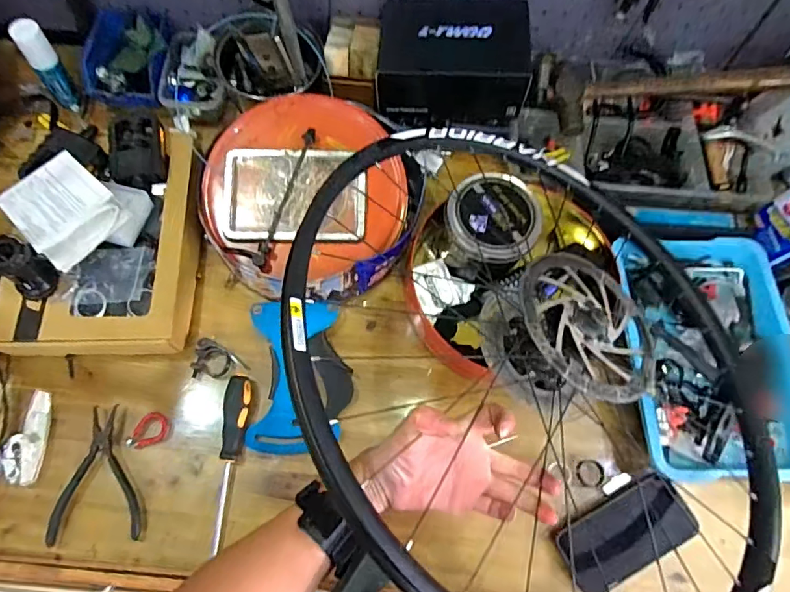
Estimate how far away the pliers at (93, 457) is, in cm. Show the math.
Edge pixels: (118, 405), (48, 546)
Physical size across the line of sight ≈ 19.0 cm
Size in pixels = √((118 − 48)² + (546 − 405)²) = 157 px
Focal length ≈ 490 px
Depth = focal length × physical size / size in pixels = 490 × 19.0 / 157 = 59.3 cm
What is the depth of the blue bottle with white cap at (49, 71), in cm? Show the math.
Edge pixels: (15, 19), (80, 112)
Physical size across the line of sight ≈ 16.9 cm
Size in pixels = √((80 − 15)² + (112 − 19)²) = 113 px
Depth = focal length × physical size / size in pixels = 490 × 16.9 / 113 = 73.3 cm
